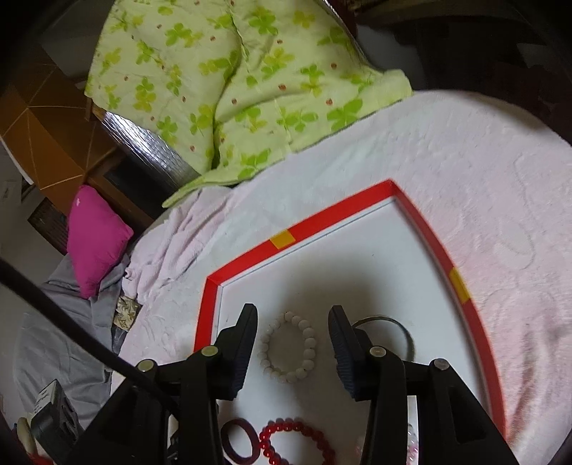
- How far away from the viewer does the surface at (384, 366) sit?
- Estimated at 0.066 m.
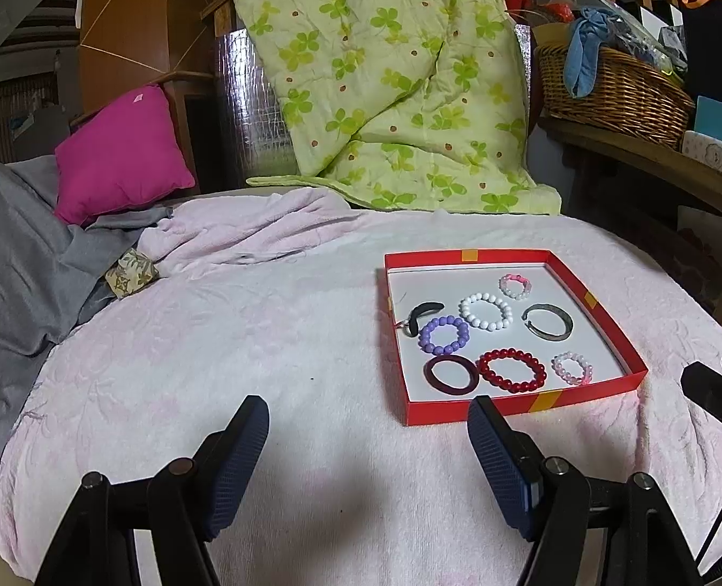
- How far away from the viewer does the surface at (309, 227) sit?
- Estimated at 0.620 m.
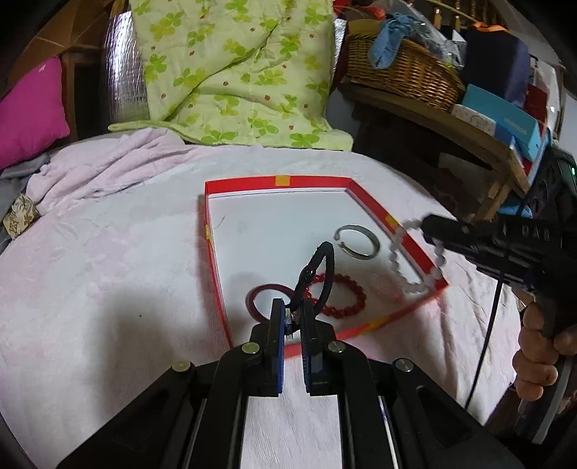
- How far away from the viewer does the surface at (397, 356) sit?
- Estimated at 0.182 m.
